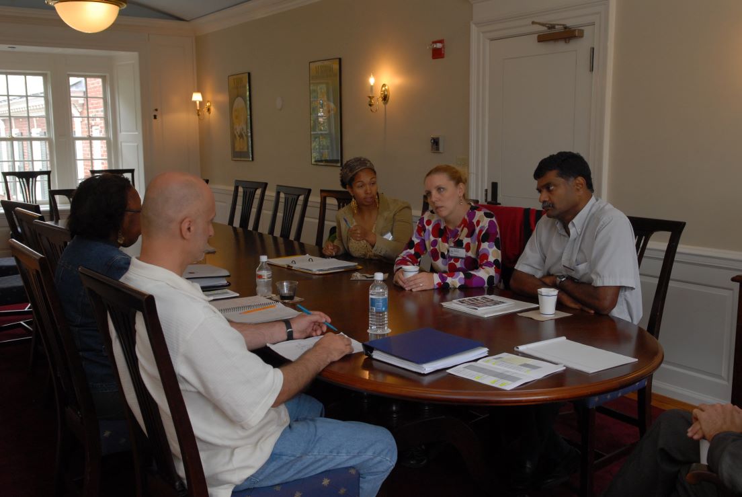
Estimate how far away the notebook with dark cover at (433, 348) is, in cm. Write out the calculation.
Endpoints: (363, 344), (488, 352)
Real size ≈ 34.0 cm
Apparent size = √((488 − 363)² + (352 − 344)²) = 125 px
Focal length ≈ 670 px
Distance from the camera = focal length × real size / apparent size = 670 × 34.0 / 125 = 182.2 cm
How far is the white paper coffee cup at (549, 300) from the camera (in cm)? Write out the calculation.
Endpoints: (547, 287), (547, 315)
Real size ≈ 9.5 cm
Apparent size = 315 − 287 = 28 px
Distance from the camera = focal length × real size / apparent size = 670 × 9.5 / 28 = 227.3 cm
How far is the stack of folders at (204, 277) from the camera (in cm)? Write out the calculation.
Endpoints: (183, 276), (229, 276)
Real size ≈ 20.3 cm
Apparent size = 229 − 183 = 46 px
Distance from the camera = focal length × real size / apparent size = 670 × 20.3 / 46 = 295.7 cm
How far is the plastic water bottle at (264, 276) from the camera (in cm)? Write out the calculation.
Endpoints: (262, 254), (264, 297)
Real size ≈ 17.3 cm
Apparent size = √((264 − 262)² + (297 − 254)²) = 43 px
Distance from the camera = focal length × real size / apparent size = 670 × 17.3 / 43 = 269.6 cm
